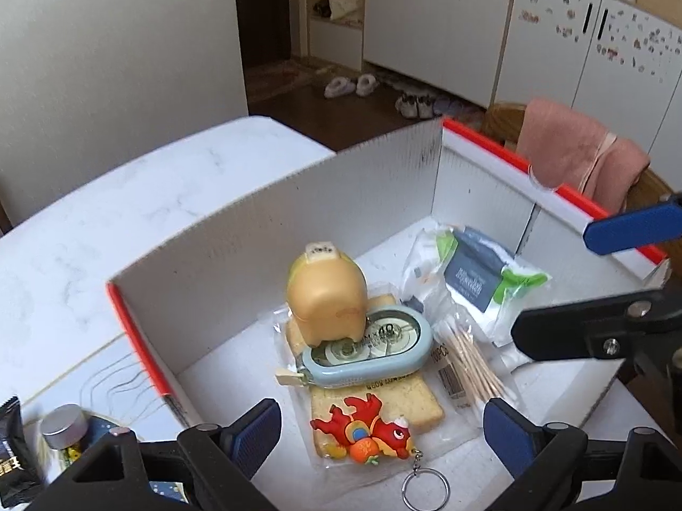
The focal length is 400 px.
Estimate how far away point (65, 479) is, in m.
0.060
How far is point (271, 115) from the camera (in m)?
2.120
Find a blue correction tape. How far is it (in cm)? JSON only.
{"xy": [369, 352], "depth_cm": 24.4}
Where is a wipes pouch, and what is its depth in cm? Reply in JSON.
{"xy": [475, 280], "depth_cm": 27.4}
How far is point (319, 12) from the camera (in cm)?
231.5
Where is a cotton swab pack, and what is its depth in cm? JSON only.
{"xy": [467, 360], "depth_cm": 23.8}
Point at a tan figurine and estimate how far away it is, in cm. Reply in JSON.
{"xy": [326, 299], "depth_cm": 22.2}
